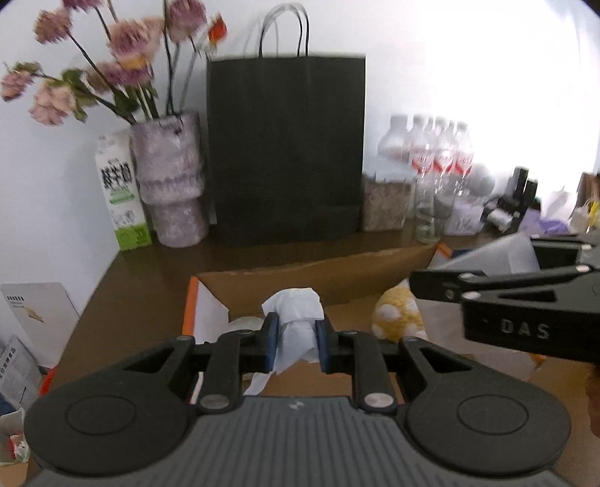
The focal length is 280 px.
Relative to the camera, is pixel (357, 293) nearer than pixel (239, 350)? (yes/no)

no

Which is at a greater distance from the camera, pixel (391, 135) or pixel (404, 346)?

pixel (391, 135)

Any idea how far pixel (62, 245) is from pixel (404, 346)?

83.2 centimeters

Looking at this photo, is pixel (509, 238) or pixel (465, 137) farther from where the picture was taken?

pixel (465, 137)

Depth reading at pixel (62, 245)?

56.4 centimeters

